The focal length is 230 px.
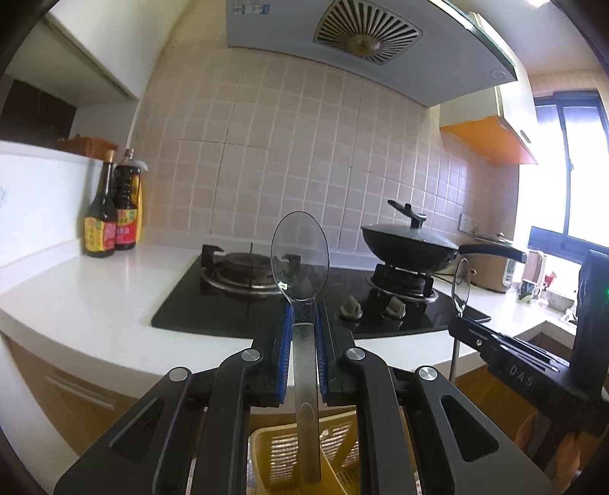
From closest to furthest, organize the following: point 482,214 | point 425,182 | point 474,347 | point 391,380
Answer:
point 391,380, point 474,347, point 425,182, point 482,214

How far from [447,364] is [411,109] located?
993mm

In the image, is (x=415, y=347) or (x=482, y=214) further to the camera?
(x=482, y=214)

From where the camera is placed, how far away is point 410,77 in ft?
2.144

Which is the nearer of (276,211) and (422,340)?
(422,340)

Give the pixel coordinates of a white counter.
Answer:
(95, 300)

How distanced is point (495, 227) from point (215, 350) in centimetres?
146.8

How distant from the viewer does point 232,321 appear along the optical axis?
321 millimetres

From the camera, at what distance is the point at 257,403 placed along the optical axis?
64 millimetres

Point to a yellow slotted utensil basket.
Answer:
(281, 456)

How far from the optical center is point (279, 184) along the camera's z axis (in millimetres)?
762

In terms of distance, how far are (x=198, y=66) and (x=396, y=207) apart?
0.830 metres

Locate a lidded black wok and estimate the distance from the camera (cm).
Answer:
[409,244], 50.4 cm

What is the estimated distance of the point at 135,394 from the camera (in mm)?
177

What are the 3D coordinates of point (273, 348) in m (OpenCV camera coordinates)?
(-0.012, 0.037, 0.085)

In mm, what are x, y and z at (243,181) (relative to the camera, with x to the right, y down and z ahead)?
(-201, -236, 730)

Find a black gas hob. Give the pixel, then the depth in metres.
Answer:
(235, 304), 0.379 metres

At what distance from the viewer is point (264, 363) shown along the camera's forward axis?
0.076 meters

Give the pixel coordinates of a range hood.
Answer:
(362, 34)

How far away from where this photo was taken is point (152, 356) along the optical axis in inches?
7.91

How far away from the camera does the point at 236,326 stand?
12.25 inches

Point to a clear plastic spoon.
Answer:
[299, 259]

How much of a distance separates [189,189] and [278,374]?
764 mm
